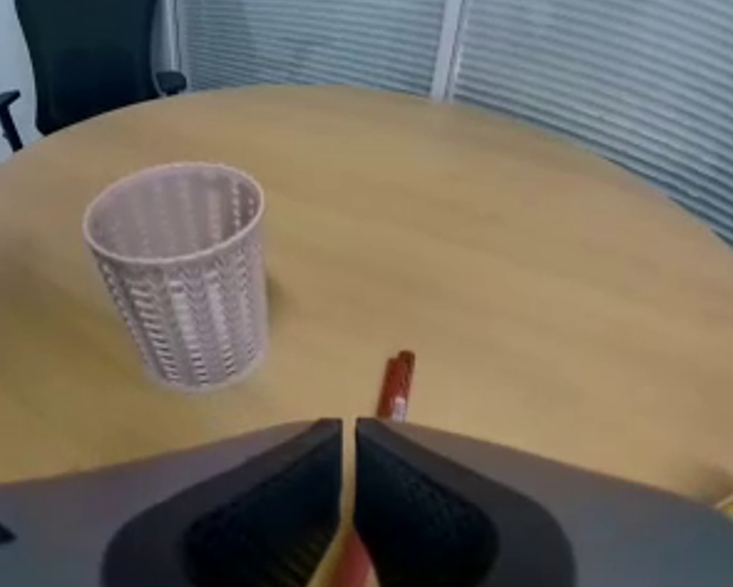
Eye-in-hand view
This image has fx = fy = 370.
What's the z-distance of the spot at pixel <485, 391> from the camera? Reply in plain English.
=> The range from the camera to the spot at pixel <485, 391> is 0.225 m.
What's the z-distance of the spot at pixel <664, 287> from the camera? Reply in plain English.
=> The range from the camera to the spot at pixel <664, 287> is 0.323 m.
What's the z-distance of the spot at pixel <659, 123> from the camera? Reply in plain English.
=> The range from the camera to the spot at pixel <659, 123> is 0.532 m.
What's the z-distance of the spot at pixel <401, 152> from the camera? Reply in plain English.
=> The range from the camera to the spot at pixel <401, 152> is 0.468 m.
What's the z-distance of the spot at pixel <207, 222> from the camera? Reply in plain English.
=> The range from the camera to the spot at pixel <207, 222> is 0.211 m.
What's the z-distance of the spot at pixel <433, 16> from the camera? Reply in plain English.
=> The range from the camera to the spot at pixel <433, 16> is 0.644 m.
